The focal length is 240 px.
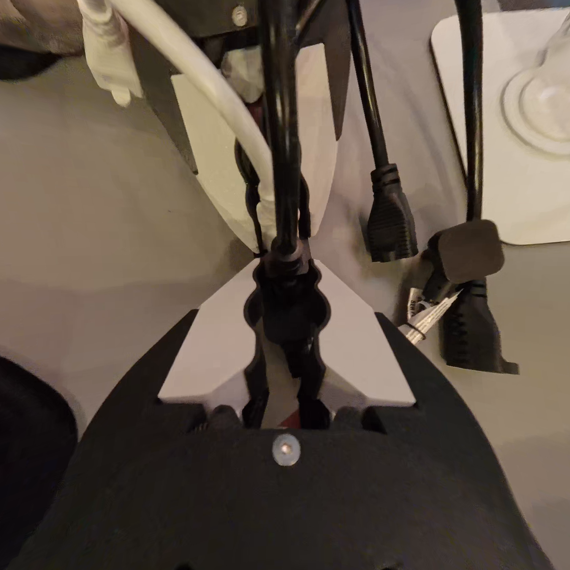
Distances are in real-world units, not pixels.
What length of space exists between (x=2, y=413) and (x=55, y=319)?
6.1 cm

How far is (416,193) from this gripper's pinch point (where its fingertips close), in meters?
0.129

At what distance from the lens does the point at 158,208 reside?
7.60 inches

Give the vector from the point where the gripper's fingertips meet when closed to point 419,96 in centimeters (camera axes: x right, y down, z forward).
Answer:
(11.9, -15.3, 6.0)

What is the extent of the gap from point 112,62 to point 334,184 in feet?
0.504

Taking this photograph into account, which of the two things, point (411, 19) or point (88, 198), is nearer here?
point (88, 198)

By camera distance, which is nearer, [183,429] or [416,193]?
[183,429]

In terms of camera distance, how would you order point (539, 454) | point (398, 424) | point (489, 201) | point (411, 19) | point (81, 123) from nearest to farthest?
point (398, 424) < point (539, 454) < point (489, 201) < point (81, 123) < point (411, 19)

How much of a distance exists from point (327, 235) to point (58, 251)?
0.210 metres

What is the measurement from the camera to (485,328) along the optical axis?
14.8cm

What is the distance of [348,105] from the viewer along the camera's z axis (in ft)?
0.693

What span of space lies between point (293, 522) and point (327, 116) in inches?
6.04

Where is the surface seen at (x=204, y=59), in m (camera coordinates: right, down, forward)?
(-0.026, -0.074, 0.079)

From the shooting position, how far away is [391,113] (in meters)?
0.210

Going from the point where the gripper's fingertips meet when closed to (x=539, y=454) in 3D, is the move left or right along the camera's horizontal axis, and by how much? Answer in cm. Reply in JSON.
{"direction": "right", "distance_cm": 16.7}

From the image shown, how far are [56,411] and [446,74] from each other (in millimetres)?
402

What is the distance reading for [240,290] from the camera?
104mm

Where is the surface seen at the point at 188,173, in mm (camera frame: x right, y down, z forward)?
(-80, -93, 199)

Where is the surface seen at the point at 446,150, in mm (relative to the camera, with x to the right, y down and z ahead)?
(137, -113, 202)

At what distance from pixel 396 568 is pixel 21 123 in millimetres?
353

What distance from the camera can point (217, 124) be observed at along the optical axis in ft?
0.384

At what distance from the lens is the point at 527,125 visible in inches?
7.78

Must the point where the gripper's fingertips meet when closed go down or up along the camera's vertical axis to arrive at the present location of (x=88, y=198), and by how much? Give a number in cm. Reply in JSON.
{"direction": "up", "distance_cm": 5.6}

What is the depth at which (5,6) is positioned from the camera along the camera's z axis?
17.0 centimetres

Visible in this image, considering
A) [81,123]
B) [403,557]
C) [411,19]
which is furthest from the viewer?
[411,19]

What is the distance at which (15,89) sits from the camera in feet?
0.708

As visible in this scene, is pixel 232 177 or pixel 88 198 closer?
pixel 232 177
